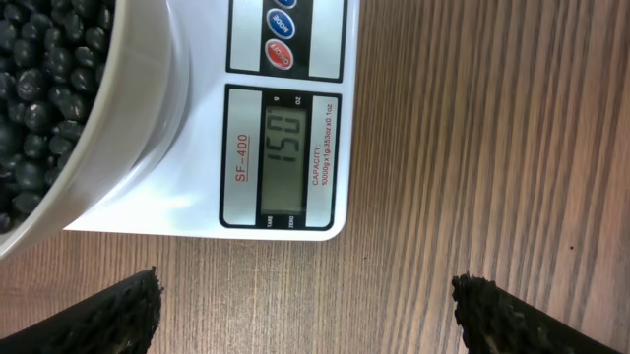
need distance pixel <205, 208> to pixel <189, 25>
Answer in mm. A rough figure will do. 85
Range to pixel <205, 208>, in mm? A rough figure will do. 152
Estimate depth: pixel <449, 297>. Answer in mm. A rough figure will do. 182
Estimate the distance that separates pixel <254, 156> and pixel <183, 230>. Answer in mm. A rough figure will do. 49
Please tell me the depth of pixel <575, 261> as seen from the camera. Answer in mm. A rough figure will do. 184
Which is further into the scene, pixel <33, 63> or pixel <183, 230>? pixel <183, 230>
